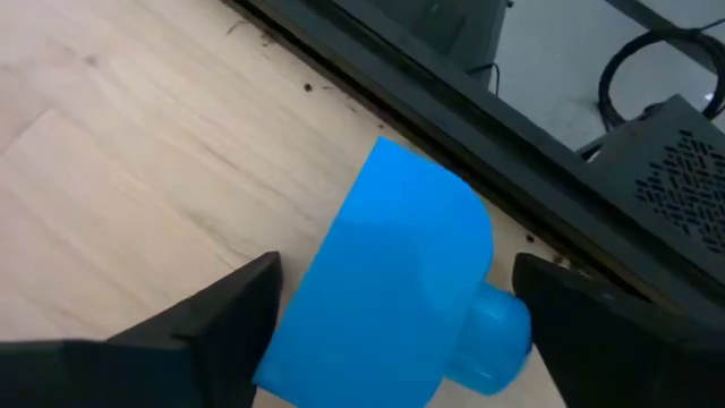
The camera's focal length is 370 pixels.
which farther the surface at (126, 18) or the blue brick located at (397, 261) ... surface at (126, 18)
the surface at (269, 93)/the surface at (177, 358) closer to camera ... surface at (177, 358)
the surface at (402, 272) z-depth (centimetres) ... 7.1
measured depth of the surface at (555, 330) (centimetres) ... 8.7
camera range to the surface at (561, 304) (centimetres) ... 8.5
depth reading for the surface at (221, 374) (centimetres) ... 7.2
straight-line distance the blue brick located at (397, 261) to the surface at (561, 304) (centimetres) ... 4.4
